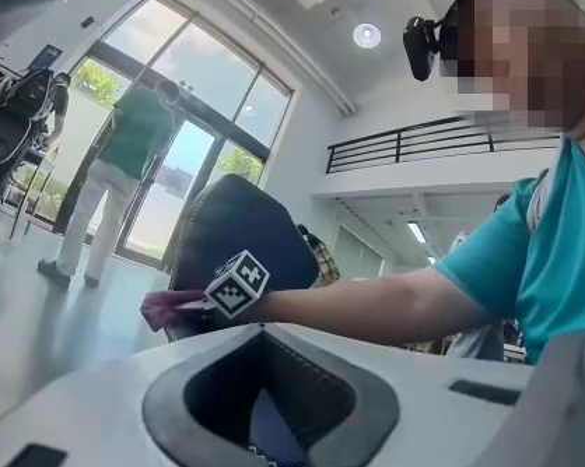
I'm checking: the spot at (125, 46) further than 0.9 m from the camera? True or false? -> true
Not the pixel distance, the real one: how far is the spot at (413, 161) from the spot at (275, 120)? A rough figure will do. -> 2.7 m
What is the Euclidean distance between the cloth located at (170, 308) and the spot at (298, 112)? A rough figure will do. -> 4.6 m
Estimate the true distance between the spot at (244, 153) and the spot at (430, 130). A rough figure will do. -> 3.4 m
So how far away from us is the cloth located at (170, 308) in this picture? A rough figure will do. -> 0.4 m
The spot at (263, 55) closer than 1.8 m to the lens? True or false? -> false
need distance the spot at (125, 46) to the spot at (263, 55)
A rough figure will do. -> 2.6 m
